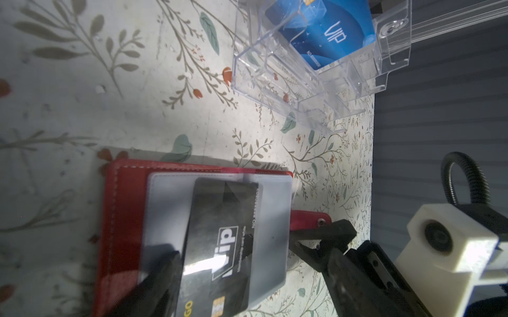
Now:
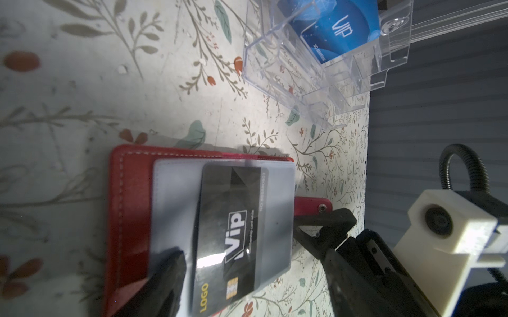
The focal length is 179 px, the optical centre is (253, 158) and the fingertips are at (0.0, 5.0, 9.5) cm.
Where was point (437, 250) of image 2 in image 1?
[438, 268]
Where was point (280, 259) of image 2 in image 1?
[275, 273]
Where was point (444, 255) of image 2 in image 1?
[445, 273]
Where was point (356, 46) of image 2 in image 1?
[352, 51]
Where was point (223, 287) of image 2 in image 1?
[208, 306]
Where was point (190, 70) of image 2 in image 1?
[174, 84]
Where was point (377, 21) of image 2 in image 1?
[371, 25]
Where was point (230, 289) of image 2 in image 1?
[215, 309]
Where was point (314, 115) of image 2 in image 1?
[313, 121]
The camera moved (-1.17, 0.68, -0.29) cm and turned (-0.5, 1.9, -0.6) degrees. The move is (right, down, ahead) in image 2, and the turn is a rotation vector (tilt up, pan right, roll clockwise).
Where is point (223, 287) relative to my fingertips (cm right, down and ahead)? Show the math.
Same point in image 1: (208, 306)
Lens distortion: small
With the camera's turn undone = (208, 306) rotated by (0.5, -1.9, 0.6) degrees = (200, 304)
Disparity in x = 200 - 223 = -23 px
Pixels from centre = 200 - 253 = -53 px
Depth = (focal length · move right - pixels from centre · move ahead) / disparity = (179 · (-1.17) - (-53) · (-0.29)) / (-23) = (-209.43 - 15.37) / (-23) = -224.8 / (-23) = 9.8 cm
Right of the camera ≈ -1.7 cm
Down from the camera ≈ 6.6 cm
From the fingertips = (right, down, depth) - fingertips = (-1.7, 6.6, 9.8) - (0.0, 5.0, 9.5) = (-1.7, 1.6, 0.3) cm
Would the fingertips close on that exact spot? maybe
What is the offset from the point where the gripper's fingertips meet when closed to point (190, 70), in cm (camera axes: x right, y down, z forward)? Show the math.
Same point in image 1: (174, 84)
Lens distortion: small
With the camera's turn undone = (174, 84) rotated by (0.5, -1.9, 0.6) degrees = (167, 80)
Disparity in x = 167 - 190 = -23 px
Pixels from centre = 167 - 253 = -86 px
Depth = (focal length · move right - pixels from centre · move ahead) / disparity = (179 · (-1.17) - (-86) · (-0.29)) / (-23) = (-209.43 - 24.94) / (-23) = -234.37 / (-23) = 10.2 cm
Right of the camera ≈ -3.7 cm
Down from the camera ≈ -4.7 cm
From the fingertips = (right, down, depth) - fingertips = (-3.7, -4.7, 10.2) - (0.0, 5.0, 9.5) = (-3.7, -9.7, 0.7) cm
Would the fingertips close on that exact spot? no
